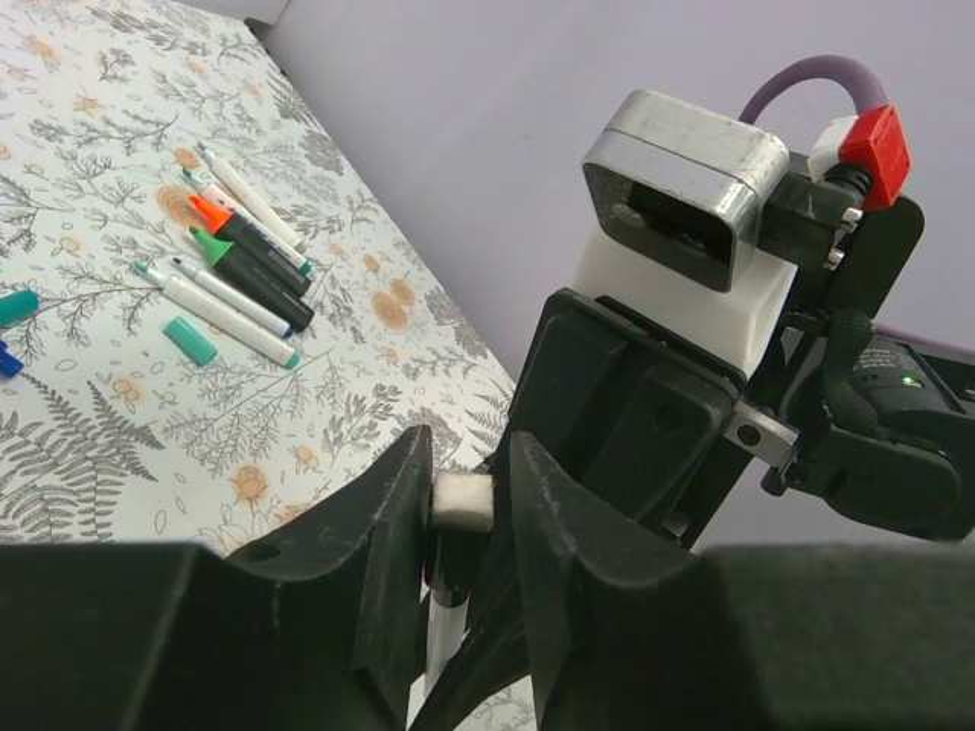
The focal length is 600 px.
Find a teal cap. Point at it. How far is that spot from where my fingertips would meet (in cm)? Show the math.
Where the fingertips would meet: pixel (470, 443), depth ≈ 14.9 cm
Teal cap: pixel (201, 351), depth ≈ 35.0 cm
Forward = object depth - fingertip depth = 35.0 - 14.9 = 20.1 cm
Right of the fingertips ≈ -16.0 cm
Down from the fingertips ≈ -3.0 cm
Straight-line distance = sqrt(forward^2 + right^2 + down^2) = sqrt(20.1^2 + (-16.0)^2 + (-3.0)^2) = 25.9 cm
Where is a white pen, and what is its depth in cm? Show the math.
Location: (177, 290)
Opposite edges: (136, 264), (297, 363)
Apparent size = sqrt((297 - 136)^2 + (363 - 264)^2) = 189 px
Real size ≈ 11.1 cm
Depth = focal length * real size / apparent size = 600 * 11.1 / 189 = 35.2 cm
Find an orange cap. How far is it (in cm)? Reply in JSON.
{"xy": [215, 213], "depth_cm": 41.7}
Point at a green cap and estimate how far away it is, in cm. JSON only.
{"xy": [215, 247], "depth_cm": 39.8}
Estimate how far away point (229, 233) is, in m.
0.412
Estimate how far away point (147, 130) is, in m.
0.429
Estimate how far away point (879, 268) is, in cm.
20.6
